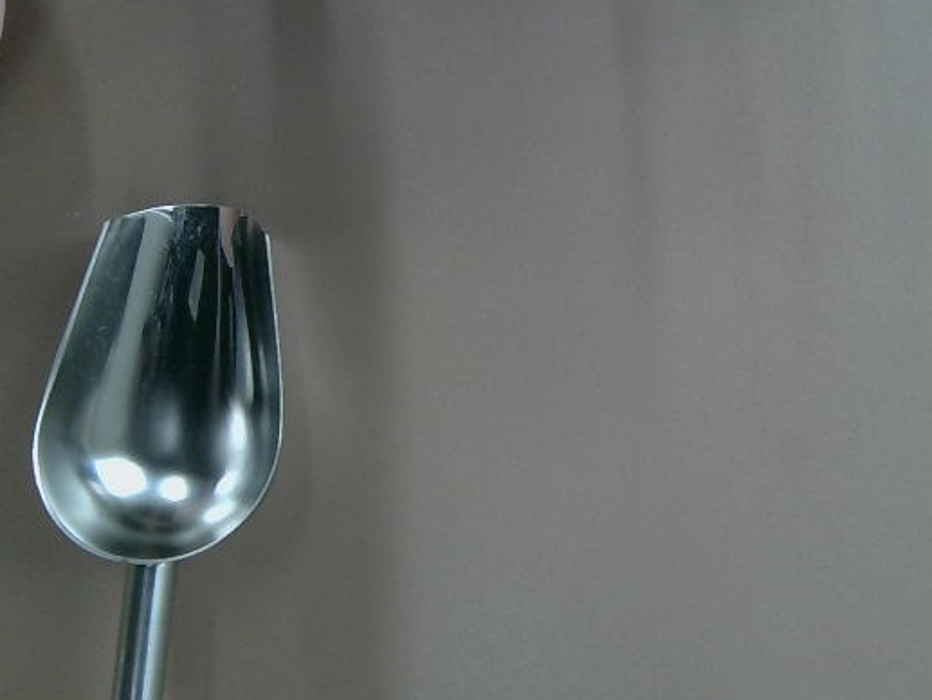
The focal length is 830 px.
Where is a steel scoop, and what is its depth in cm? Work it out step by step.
Position in the image: (161, 385)
Edges: (33, 434), (259, 503)
Span in pixels = √((259 - 33)² + (503 - 434)²) = 236 px
True span ≈ 9.1 cm
Distance from the camera = focal length × true span / span in pixels = 830 × 9.1 / 236 = 32.0 cm
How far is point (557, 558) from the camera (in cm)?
36.7
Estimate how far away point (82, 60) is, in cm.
36.3
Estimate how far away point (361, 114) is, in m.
0.363
